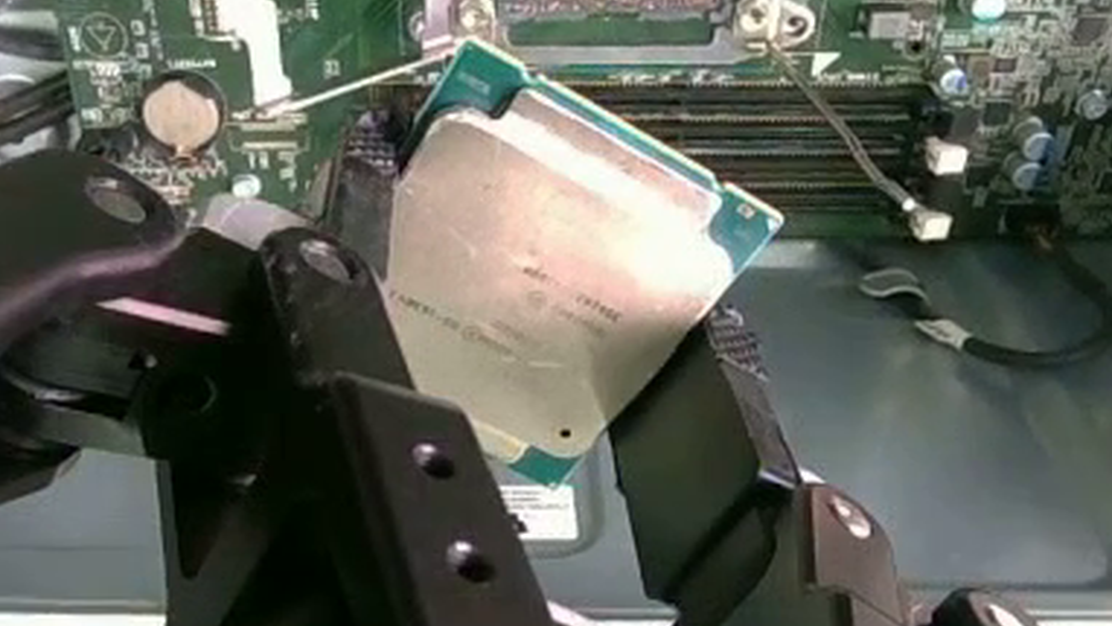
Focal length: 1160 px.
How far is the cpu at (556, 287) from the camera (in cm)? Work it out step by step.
Real size ≈ 4.2 cm
Opposite edges: (394, 190), (669, 355)
Size in the image = sqrt((669 - 394)^2 + (355 - 190)^2) = 321 px
Distance from the camera = focal length * real size / size in the image = 1160 * 4.2 / 321 = 15.2 cm
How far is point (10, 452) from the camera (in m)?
0.11
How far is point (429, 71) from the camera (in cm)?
30.4
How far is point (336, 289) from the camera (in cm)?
11.5
